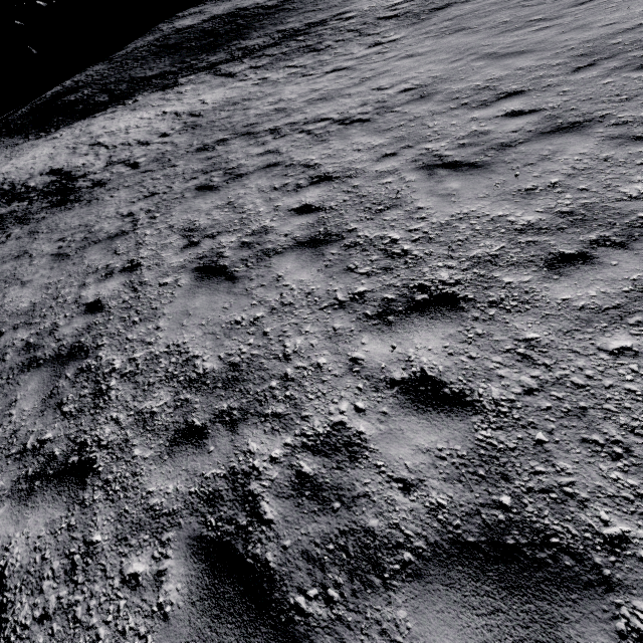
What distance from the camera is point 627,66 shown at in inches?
222

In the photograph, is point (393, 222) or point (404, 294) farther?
point (393, 222)

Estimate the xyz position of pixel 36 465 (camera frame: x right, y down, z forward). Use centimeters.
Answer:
(-317, 160, 357)

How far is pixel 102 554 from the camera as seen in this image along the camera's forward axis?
8.74 feet

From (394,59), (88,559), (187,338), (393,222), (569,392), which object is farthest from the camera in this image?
(394,59)

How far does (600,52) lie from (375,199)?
5.93 meters

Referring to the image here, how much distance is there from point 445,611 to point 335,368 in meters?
1.87

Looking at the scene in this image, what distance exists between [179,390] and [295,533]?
208cm

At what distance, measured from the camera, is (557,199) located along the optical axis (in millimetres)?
3826

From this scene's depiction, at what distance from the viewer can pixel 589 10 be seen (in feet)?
28.1

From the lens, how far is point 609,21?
294 inches

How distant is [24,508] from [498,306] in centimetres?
509

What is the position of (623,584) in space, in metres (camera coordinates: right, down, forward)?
(1.57, 1.37, 1.67)

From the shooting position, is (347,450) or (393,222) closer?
(347,450)

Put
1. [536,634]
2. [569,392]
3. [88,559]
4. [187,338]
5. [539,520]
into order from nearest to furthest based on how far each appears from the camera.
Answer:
1. [536,634]
2. [539,520]
3. [569,392]
4. [88,559]
5. [187,338]

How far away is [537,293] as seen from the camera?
301cm

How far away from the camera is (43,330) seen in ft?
18.7

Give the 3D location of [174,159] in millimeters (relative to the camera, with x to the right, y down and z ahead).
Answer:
(-5279, -5820, 11531)

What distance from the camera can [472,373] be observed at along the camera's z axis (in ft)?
8.79

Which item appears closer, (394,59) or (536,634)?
(536,634)

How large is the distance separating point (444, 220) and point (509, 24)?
10833 millimetres

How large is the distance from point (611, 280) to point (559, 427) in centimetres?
158

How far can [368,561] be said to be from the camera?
207 cm
